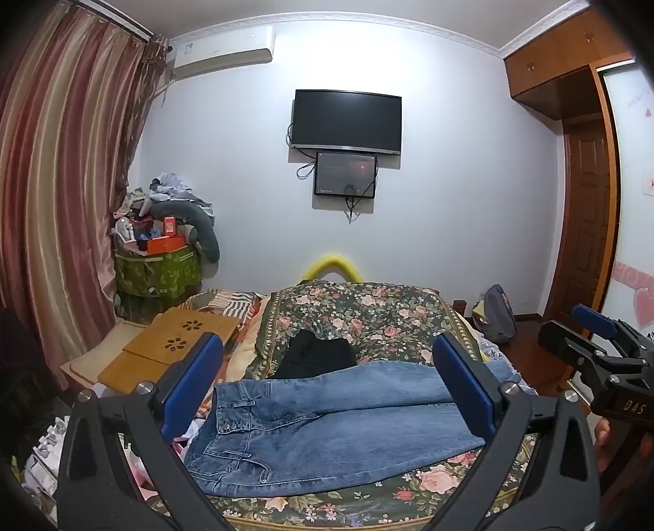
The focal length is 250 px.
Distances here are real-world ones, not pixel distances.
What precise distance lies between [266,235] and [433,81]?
5.706ft

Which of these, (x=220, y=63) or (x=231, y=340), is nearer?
(x=231, y=340)

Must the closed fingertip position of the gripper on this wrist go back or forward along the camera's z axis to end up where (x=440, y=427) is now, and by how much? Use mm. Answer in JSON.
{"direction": "forward", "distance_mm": 213}

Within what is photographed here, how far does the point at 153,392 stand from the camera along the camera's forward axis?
62 mm

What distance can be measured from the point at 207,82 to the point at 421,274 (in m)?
2.28

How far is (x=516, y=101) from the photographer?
1.37 metres

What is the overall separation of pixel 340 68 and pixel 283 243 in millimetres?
1379

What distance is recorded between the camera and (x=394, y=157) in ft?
5.20

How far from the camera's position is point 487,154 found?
153.4 cm

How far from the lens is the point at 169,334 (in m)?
0.73

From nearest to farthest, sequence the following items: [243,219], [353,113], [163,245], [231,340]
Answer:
[231,340]
[163,245]
[353,113]
[243,219]

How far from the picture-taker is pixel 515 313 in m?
1.87

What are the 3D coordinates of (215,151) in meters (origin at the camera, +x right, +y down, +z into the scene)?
(-0.837, -0.827, 1.591)

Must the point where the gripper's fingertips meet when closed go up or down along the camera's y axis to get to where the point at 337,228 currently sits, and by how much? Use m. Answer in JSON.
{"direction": "up", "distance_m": 0.274}

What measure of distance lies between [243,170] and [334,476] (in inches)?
70.30

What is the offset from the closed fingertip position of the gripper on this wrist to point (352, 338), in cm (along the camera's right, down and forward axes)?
(8.2, 22.6, 71.2)

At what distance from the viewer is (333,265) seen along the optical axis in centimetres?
176.9

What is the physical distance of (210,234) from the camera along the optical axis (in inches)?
64.36

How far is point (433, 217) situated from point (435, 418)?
1554 mm

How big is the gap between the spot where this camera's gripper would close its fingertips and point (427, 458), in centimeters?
31.8

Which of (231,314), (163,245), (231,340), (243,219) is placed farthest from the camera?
(243,219)

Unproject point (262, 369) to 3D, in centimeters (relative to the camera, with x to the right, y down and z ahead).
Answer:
(-18.2, 29.2, 63.6)

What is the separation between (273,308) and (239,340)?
0.632 feet

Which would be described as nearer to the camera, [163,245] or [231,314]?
[231,314]

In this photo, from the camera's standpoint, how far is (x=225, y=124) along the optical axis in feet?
5.05

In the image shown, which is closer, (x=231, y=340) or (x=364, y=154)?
(x=231, y=340)

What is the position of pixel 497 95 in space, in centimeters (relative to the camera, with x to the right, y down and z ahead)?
(141.6, -141.0, 138.2)
